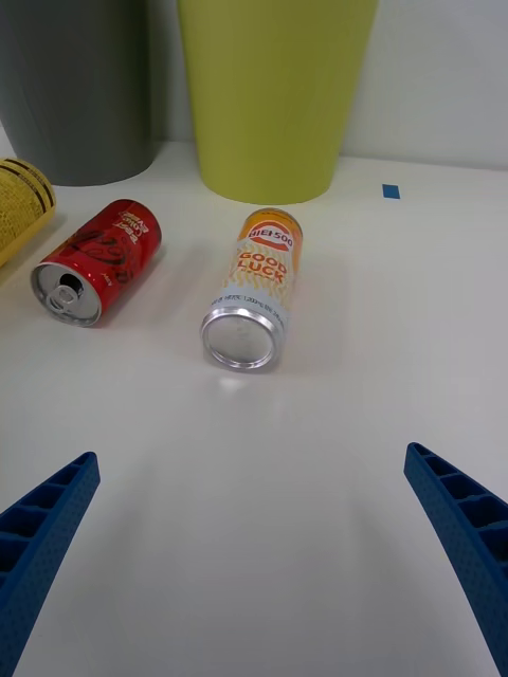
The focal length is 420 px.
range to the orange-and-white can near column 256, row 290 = 25cm
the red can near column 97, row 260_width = 5cm
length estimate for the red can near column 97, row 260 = 11cm
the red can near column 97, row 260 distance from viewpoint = 28cm
